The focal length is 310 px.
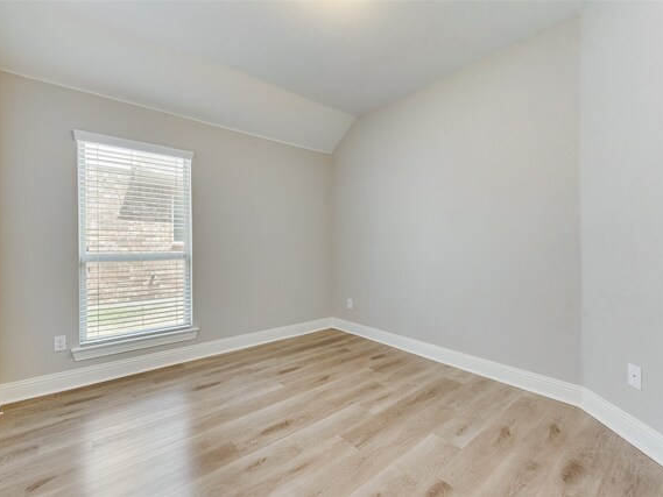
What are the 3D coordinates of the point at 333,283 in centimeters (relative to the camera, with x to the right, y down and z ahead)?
(3, 48, 430)

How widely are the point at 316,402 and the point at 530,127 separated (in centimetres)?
264

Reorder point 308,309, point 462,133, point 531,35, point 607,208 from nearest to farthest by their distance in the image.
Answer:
point 607,208
point 531,35
point 462,133
point 308,309

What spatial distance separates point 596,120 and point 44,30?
3.76 meters

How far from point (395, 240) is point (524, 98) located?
1.68 m

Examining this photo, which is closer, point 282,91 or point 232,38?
point 232,38

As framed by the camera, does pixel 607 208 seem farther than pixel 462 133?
No

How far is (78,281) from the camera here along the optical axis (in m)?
2.46

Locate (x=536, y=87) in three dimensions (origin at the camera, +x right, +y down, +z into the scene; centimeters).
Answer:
(156, -123, 244)

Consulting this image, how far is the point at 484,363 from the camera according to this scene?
277 cm

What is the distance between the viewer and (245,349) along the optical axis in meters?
3.37

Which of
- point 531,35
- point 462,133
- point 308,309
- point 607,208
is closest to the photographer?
point 607,208

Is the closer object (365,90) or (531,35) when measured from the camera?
(531,35)

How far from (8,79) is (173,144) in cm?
113

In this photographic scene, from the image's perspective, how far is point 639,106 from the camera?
6.09ft

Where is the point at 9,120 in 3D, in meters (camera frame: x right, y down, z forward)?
(-2.32, -0.92, 2.20)

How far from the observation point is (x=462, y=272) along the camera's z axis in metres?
2.92

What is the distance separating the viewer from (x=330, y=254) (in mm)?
4306

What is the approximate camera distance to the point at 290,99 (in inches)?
130

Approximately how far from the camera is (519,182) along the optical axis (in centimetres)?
256

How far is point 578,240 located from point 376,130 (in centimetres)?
228

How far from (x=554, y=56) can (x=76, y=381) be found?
4421 mm

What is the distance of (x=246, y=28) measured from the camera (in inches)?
89.0
